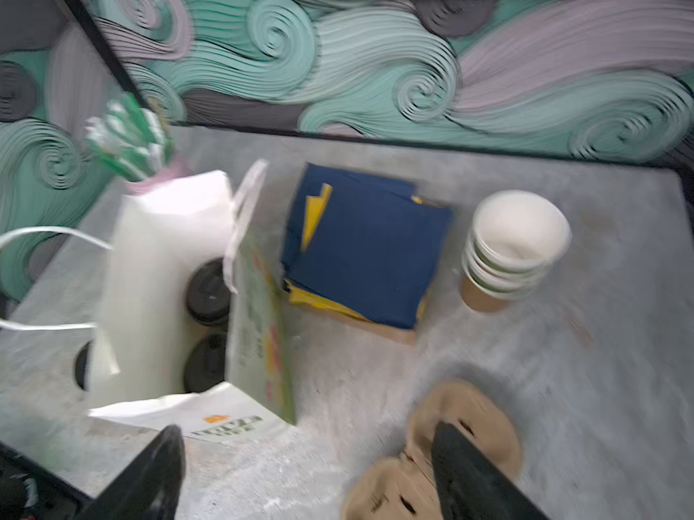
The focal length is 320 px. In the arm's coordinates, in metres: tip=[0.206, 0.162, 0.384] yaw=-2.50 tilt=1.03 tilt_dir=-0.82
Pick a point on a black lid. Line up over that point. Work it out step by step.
Black lid: pixel (205, 292)
Going straight down, the gripper lands at: (357, 466)
Offset right in the image ≈ -0.172 m
Offset up in the image ≈ 0.178 m
Image right, in the arm's axes = (cos(yaw), sin(yaw)) = (cos(-2.50), sin(-2.50)) = (-0.801, -0.598)
Image up, in the arm's axes = (-sin(yaw), cos(yaw)) = (0.598, -0.801)
Move = offset right × image right + offset up × image up = -0.172 × (-0.801, -0.598) + 0.178 × (0.598, -0.801) = (0.244, -0.040) m
Target = tip + move = (0.206, 0.162) + (0.244, -0.040) = (0.450, 0.122) m
Distance to move = √(0.244² + (-0.040)²) = 0.247 m
Lined up already (within 0.02 m)? 0.247 ≥ 0.02, so no
